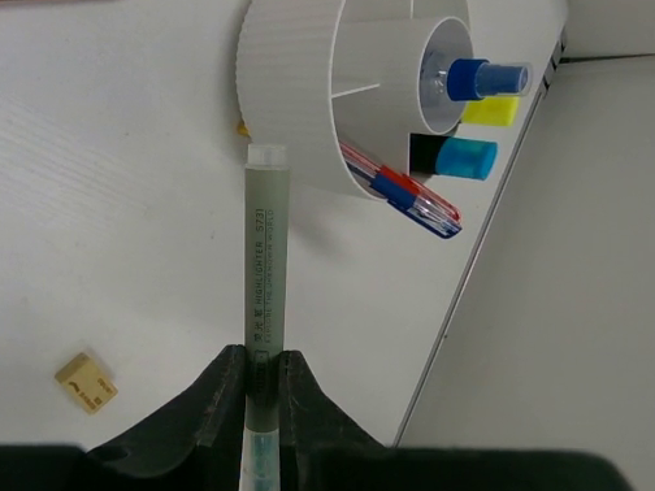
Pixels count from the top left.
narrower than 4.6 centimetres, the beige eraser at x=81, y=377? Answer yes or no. Yes.
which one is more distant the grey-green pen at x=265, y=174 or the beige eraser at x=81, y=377 The beige eraser.
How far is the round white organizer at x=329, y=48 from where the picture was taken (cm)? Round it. 25 centimetres.
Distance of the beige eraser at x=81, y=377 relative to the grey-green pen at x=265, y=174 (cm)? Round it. 22 centimetres.
